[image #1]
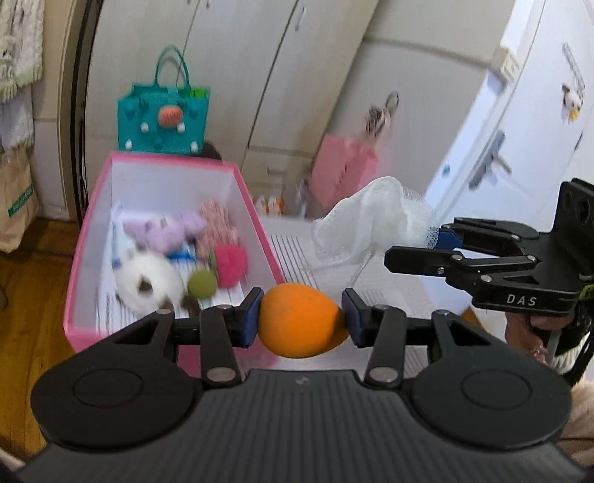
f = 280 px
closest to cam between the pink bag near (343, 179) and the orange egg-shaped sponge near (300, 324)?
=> The orange egg-shaped sponge
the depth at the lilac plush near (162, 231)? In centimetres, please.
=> 31 cm
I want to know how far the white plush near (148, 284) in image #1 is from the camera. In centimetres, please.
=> 25 cm
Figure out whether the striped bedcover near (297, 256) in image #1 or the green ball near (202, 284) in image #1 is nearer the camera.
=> The green ball
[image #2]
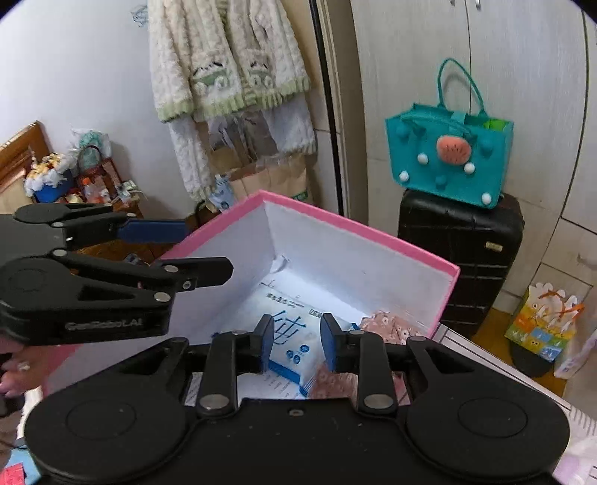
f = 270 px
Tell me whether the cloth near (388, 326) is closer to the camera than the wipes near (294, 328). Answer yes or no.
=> Yes
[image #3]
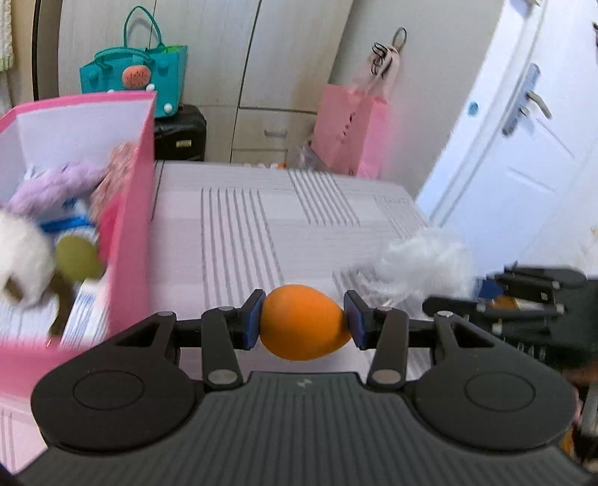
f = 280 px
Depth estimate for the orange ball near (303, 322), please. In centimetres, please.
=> 13 cm
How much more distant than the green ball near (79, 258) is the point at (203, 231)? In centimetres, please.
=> 11 cm
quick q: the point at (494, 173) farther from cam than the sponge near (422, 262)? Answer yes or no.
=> Yes
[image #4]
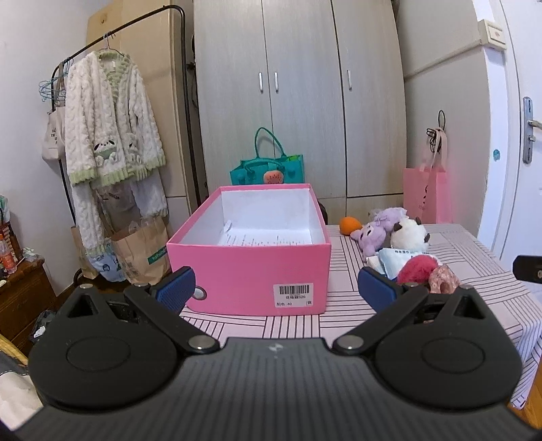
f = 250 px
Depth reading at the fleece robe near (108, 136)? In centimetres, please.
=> 91 cm
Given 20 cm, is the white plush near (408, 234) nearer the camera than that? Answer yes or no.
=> No
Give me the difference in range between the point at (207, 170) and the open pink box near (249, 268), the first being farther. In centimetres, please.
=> 94 cm
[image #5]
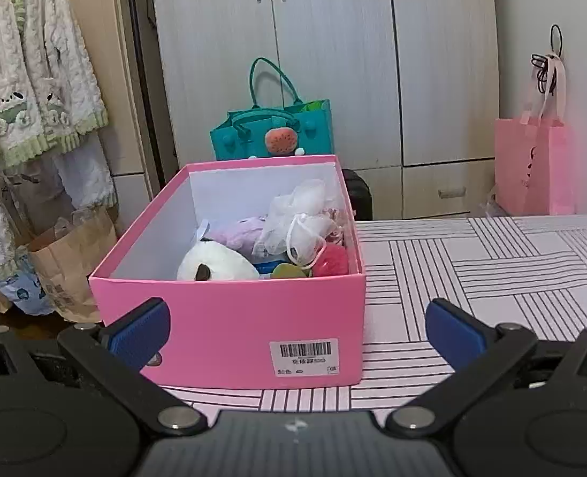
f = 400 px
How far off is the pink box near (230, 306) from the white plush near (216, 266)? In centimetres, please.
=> 10 cm
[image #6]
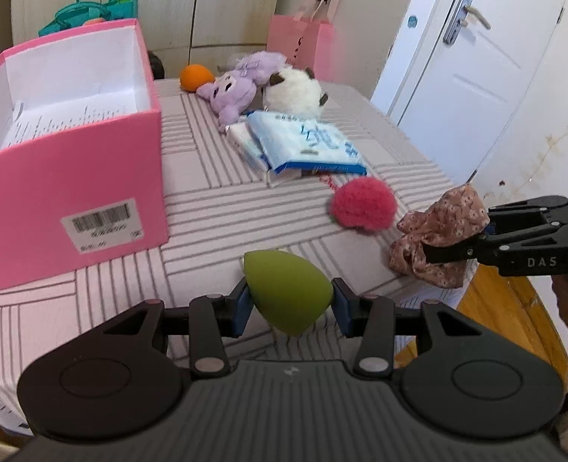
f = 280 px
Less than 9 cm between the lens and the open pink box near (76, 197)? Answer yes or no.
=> No
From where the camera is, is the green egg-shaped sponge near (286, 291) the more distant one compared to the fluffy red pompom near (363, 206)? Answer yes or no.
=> No
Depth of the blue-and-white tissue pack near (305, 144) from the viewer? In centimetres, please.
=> 26 cm
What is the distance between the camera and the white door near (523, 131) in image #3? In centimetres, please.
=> 56 cm
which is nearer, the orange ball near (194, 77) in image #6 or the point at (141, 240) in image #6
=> The point at (141, 240) in image #6
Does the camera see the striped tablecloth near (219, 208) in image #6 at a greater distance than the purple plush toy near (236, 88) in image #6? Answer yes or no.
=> No
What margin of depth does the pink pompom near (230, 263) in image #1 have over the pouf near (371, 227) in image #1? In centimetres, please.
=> 17 cm
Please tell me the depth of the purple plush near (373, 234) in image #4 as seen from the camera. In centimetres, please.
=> 45 cm
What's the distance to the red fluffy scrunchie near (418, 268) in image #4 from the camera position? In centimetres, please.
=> 29 cm
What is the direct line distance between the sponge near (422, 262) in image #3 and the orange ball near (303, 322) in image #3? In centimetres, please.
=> 11 cm
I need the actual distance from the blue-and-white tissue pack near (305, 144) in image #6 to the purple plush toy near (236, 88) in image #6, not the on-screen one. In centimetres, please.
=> 11 cm
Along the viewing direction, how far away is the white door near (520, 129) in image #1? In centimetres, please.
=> 69 cm
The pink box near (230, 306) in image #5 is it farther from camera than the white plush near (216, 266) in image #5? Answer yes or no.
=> No
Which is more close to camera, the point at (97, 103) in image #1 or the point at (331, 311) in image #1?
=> The point at (331, 311) in image #1
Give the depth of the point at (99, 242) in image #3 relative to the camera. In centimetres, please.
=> 19 cm
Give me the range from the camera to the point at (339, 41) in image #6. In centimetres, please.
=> 69 cm
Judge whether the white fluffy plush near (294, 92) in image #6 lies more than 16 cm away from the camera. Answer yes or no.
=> Yes
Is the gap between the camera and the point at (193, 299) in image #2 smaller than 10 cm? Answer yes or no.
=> No
